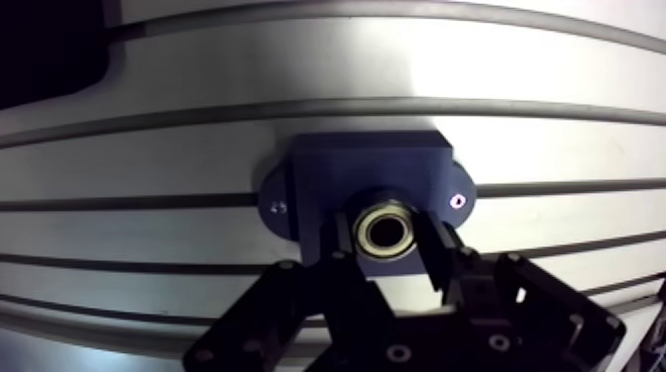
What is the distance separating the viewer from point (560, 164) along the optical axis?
197 millimetres

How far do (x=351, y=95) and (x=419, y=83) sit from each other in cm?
3.5

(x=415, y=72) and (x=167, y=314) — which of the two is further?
(x=167, y=314)

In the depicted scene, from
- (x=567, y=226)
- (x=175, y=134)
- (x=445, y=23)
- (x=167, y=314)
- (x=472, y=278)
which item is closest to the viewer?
(x=472, y=278)

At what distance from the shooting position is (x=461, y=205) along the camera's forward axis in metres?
0.200

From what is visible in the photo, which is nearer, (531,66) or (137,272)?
(531,66)

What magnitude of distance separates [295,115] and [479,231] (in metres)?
0.130

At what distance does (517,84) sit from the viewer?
0.177m

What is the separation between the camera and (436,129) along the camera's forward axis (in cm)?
19.0

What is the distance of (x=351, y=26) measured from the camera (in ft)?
0.550

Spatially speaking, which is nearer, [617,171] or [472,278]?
[472,278]

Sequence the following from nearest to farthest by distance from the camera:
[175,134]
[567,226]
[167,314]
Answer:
[175,134], [567,226], [167,314]

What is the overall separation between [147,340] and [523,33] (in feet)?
1.097

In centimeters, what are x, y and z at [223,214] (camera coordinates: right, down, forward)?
(-5.5, 1.4, 21.5)

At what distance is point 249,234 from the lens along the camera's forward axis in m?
0.221

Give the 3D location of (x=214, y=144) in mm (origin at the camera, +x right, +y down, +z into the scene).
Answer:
(-55, -24, 196)

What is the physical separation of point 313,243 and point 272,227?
27 millimetres

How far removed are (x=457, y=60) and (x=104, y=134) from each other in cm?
19.6

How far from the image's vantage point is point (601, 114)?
186mm

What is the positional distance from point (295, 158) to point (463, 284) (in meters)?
0.095

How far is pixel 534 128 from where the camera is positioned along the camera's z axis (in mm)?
188

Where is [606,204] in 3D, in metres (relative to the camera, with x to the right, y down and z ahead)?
(0.201, 0.010, 0.210)

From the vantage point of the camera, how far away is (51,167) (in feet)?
0.661
